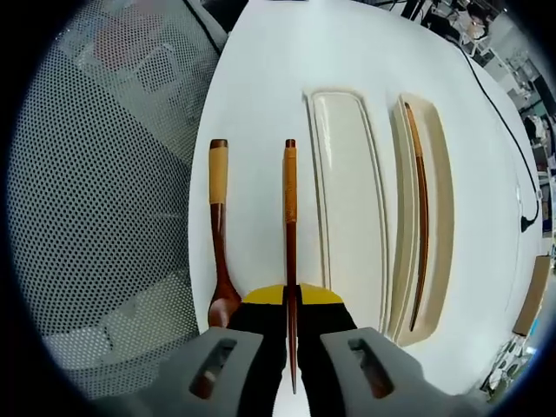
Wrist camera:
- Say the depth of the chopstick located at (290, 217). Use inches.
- 5.0 inches
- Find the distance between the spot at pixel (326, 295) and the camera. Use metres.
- 0.090 metres
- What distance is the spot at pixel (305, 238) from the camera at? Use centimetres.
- 13.5 centimetres
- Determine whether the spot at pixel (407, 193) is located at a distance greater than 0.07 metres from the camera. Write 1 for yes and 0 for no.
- 1
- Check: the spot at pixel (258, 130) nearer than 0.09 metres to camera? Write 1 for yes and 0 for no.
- 0
